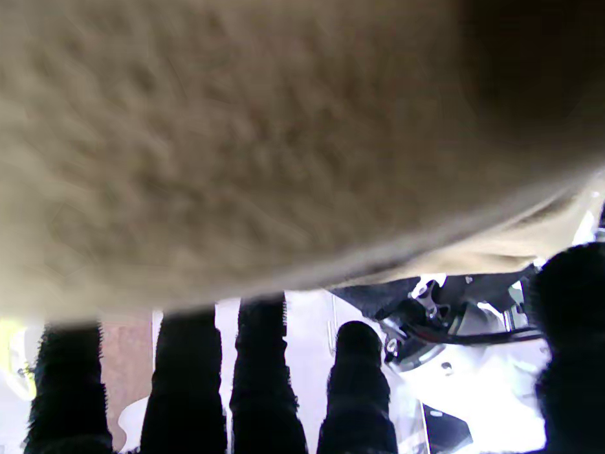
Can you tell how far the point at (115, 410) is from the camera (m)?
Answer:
0.482 m
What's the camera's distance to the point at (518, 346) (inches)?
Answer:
9.1 in
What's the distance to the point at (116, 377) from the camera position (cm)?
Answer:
49.9 cm
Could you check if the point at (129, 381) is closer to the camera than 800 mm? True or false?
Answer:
true
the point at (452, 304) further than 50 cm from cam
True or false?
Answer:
false
